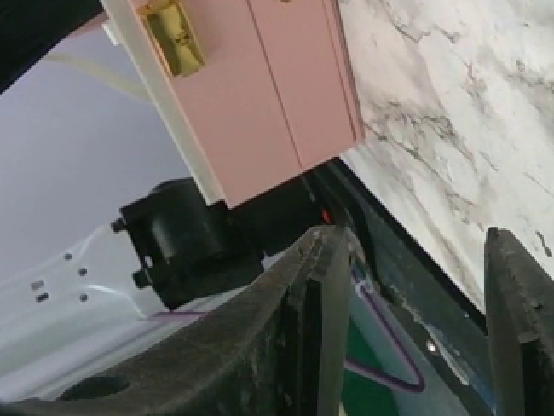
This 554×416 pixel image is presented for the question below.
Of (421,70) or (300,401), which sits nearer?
(300,401)

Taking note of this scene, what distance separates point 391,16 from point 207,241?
0.324 meters

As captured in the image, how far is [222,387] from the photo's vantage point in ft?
0.243

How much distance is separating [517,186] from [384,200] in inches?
7.89

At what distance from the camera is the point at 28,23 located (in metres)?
0.324

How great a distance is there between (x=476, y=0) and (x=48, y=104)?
68.8 cm

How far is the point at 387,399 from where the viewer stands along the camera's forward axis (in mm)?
915

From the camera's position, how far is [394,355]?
0.685 metres

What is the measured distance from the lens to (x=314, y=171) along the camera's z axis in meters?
0.575

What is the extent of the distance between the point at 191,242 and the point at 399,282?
0.507 ft

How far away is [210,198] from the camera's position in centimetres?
38.1

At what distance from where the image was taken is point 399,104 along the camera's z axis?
0.303 metres

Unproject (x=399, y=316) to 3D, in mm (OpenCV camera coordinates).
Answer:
(91, 80, 548)

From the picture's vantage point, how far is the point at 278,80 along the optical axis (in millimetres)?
334

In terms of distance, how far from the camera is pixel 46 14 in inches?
12.83

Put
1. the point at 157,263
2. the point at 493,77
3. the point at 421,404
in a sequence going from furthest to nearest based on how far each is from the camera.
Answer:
the point at 421,404
the point at 157,263
the point at 493,77

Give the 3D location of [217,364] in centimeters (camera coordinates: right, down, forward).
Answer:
(-0.6, 1.6, 8.3)

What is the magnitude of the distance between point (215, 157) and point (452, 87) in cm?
14.7

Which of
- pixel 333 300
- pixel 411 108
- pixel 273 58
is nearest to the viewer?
pixel 333 300

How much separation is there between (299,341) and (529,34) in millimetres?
107

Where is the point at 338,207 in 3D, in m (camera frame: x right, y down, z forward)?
(0.046, -0.001, 0.547)

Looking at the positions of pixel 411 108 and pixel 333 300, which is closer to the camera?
pixel 333 300

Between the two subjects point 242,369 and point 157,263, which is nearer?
point 242,369
